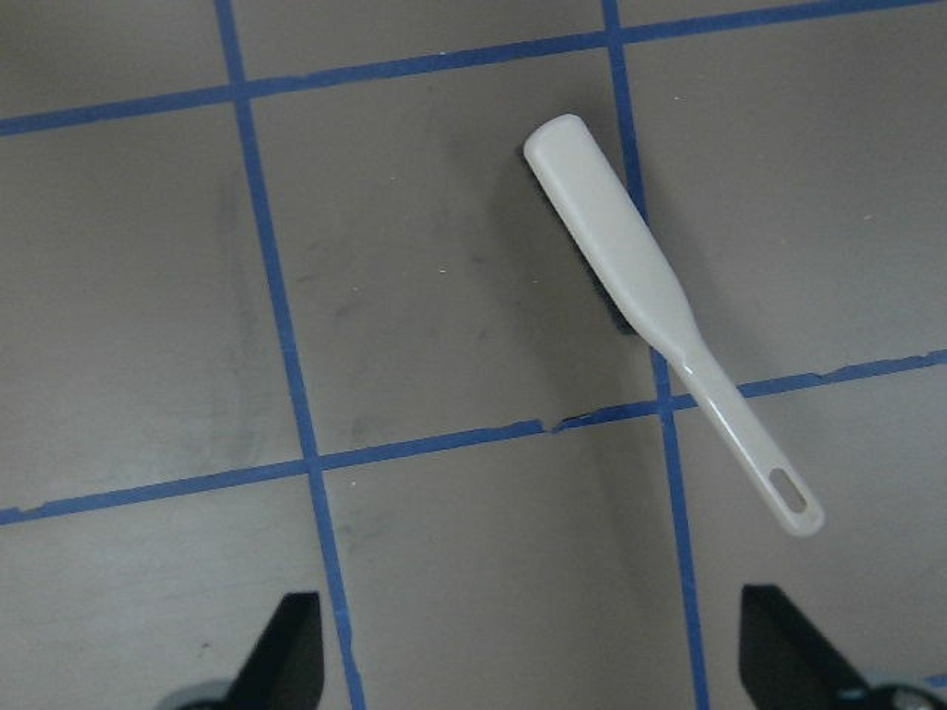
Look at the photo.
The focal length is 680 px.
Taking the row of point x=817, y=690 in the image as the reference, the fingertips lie above it.
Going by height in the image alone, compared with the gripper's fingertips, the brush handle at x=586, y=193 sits higher.
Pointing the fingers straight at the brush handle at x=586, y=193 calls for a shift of 49 millimeters right and 129 millimeters up.
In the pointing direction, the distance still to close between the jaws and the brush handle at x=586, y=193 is 240 millimeters.
